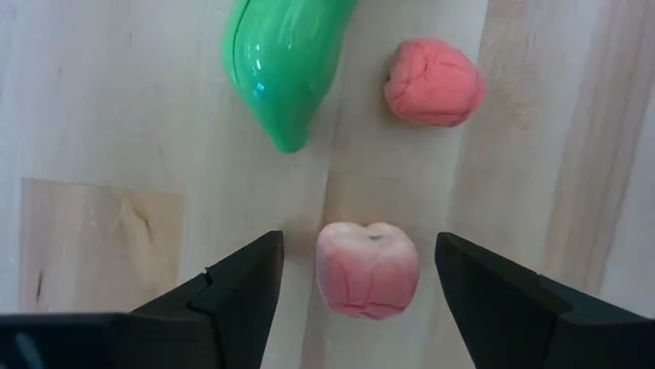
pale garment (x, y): Not in the image
camera depth of point (99, 100): 0.092 m
point (325, 144) / point (175, 55) distance: 0.050 m
green pod position in the image: (284, 63)
